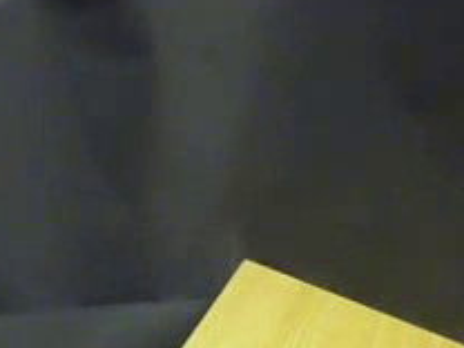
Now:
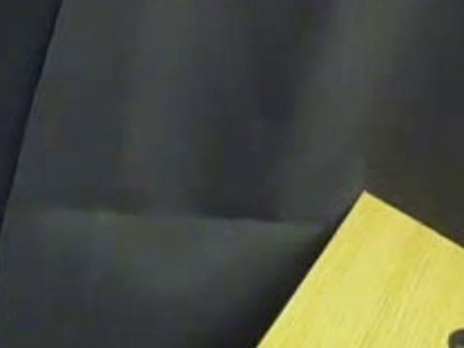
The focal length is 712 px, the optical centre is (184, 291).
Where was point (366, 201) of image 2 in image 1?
[247, 268]
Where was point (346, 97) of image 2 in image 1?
[192, 170]
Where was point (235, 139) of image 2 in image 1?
[92, 227]
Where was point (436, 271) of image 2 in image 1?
[319, 327]
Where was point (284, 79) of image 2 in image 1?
[127, 162]
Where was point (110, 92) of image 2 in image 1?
out of view
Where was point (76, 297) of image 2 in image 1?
out of view
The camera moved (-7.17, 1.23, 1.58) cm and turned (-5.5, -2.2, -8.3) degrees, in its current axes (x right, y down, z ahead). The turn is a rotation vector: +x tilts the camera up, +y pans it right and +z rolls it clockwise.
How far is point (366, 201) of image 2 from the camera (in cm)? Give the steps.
Match in image 1: (247, 268)
Lens distortion: too large to triangulate
Depth ≈ 54.3 cm
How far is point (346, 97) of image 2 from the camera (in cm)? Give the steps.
Match in image 1: (192, 170)
Lens distortion: too large to triangulate
Depth ≈ 47.5 cm
